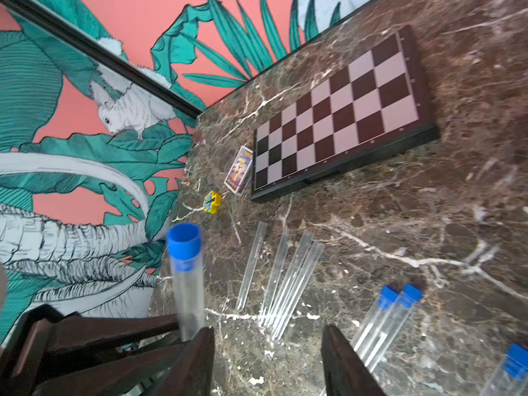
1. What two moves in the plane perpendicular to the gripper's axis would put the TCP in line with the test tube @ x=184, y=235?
3.8 centimetres left, then 2.9 centimetres up.
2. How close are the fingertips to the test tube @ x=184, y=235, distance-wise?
5.5 centimetres.
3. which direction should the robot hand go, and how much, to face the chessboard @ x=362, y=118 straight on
12.3 centimetres right, then 5.0 centimetres up.
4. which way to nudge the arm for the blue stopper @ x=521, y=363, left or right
Right.
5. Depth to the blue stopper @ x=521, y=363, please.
16.6 centimetres.
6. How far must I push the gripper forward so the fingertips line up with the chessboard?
24.9 centimetres.
